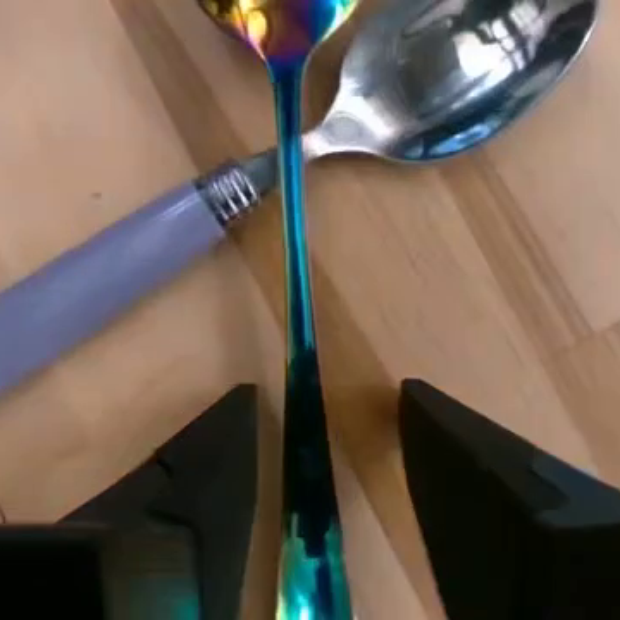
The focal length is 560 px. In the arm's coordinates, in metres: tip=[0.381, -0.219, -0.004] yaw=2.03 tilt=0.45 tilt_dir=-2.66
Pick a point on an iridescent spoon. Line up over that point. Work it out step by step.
Iridescent spoon: pixel (285, 26)
Where the gripper would land: (331, 406)
Offset right in the image: about -0.009 m
Offset up in the image: about 0.069 m
Image right, in the arm's axes = (cos(yaw), sin(yaw)) = (cos(2.03), sin(2.03)) = (-0.443, 0.896)
Image up, in the arm's axes = (-sin(yaw), cos(yaw)) = (-0.896, -0.443)
Move = offset right * image right + offset up * image up = -0.009 * (-0.443, 0.896) + 0.069 * (-0.896, -0.443) = (-0.058, -0.039) m
Target = tip + move = (0.381, -0.219) + (-0.058, -0.039) = (0.323, -0.258) m
Distance to move = sqrt((-0.058)^2 + (-0.039)^2) = 0.070 m
Lined up already (within 0.02 m)? 0.070 >= 0.02, so no
